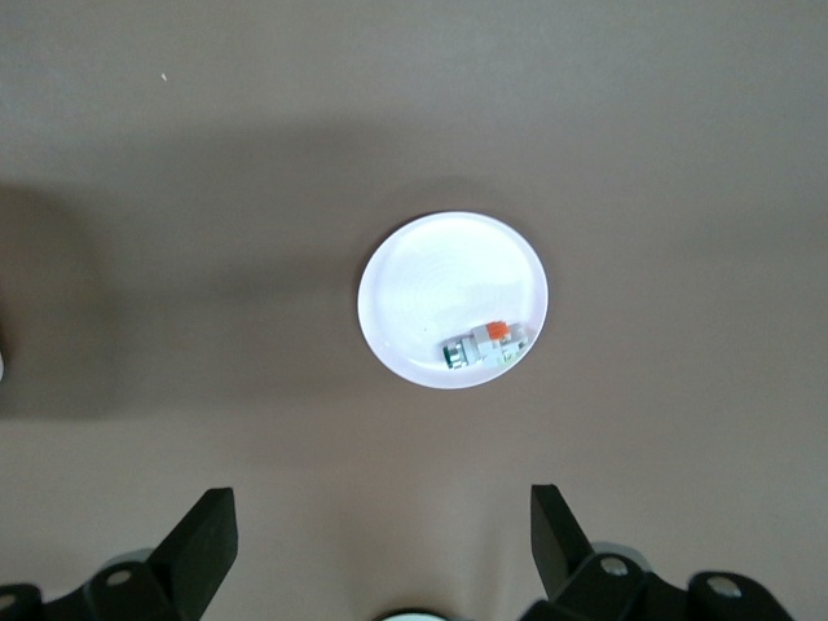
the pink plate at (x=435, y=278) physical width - 19 centimetres.
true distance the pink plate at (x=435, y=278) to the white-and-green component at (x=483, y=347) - 8 centimetres.
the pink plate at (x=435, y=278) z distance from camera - 49 centimetres.
